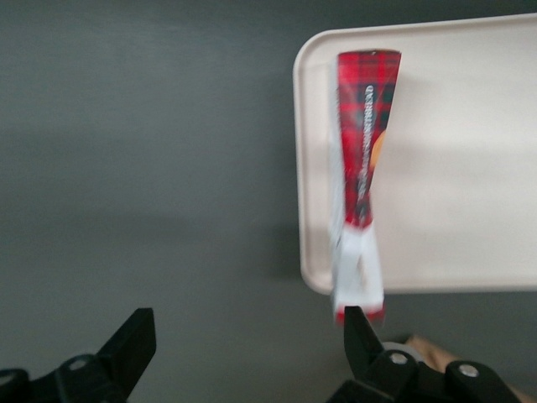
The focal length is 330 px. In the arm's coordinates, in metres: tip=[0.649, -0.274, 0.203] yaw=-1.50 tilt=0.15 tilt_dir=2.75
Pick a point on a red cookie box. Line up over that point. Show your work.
Red cookie box: pixel (361, 175)
Going straight down, the gripper lands at: (270, 200)
Offset right in the image ~ 0.070 m
Offset up in the image ~ 0.051 m
Image right, in the arm's axes = (cos(yaw), sin(yaw)) = (cos(-1.50), sin(-1.50)) = (0.071, -0.997)
Image up, in the arm's axes = (-sin(yaw), cos(yaw)) = (0.997, 0.071)
Move = offset right * image right + offset up * image up = 0.070 * (0.071, -0.997) + 0.051 * (0.997, 0.071) = (0.056, -0.066) m
Goal = tip + move = (0.649, -0.274) + (0.056, -0.066) = (0.705, -0.340) m
Length of the move = sqrt(0.056**2 + (-0.066)**2) = 0.087 m
Lined up before moving (within 0.02 m)? 0.087 >= 0.02, so no
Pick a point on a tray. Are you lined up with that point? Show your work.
Tray: pixel (470, 252)
Going straight down, the gripper lands at: (270, 200)
Offset right in the image ~ 0.217 m
Offset up in the image ~ -0.056 m
Image right, in the arm's axes = (cos(yaw), sin(yaw)) = (cos(-1.50), sin(-1.50)) = (0.071, -0.997)
Image up, in the arm's axes = (-sin(yaw), cos(yaw)) = (0.997, 0.071)
Move = offset right * image right + offset up * image up = 0.217 * (0.071, -0.997) + (-0.056) * (0.997, 0.071) = (-0.040, -0.220) m
Goal = tip + move = (0.649, -0.274) + (-0.040, -0.220) = (0.609, -0.494) m
Length of the move = sqrt((-0.040)**2 + (-0.220)**2) = 0.224 m
Lined up (within 0.02 m)? 0.224 >= 0.02, so no
